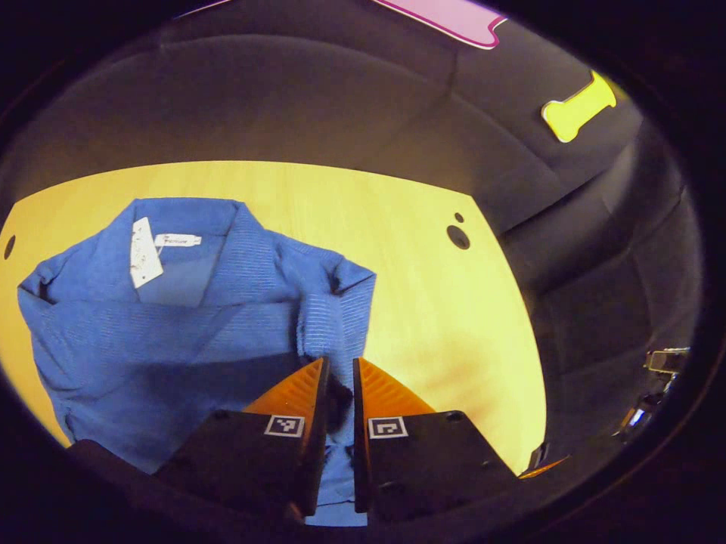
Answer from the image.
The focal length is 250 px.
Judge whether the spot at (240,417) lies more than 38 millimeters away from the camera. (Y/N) Y
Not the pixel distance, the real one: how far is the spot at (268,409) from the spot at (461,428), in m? Approx. 0.073 meters
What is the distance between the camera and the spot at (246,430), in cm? Approx. 5.6 centimeters
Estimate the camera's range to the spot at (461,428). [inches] Approx. 2.4 inches
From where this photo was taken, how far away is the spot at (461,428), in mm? Approx. 62 millimeters
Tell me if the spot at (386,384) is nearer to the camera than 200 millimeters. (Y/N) Y
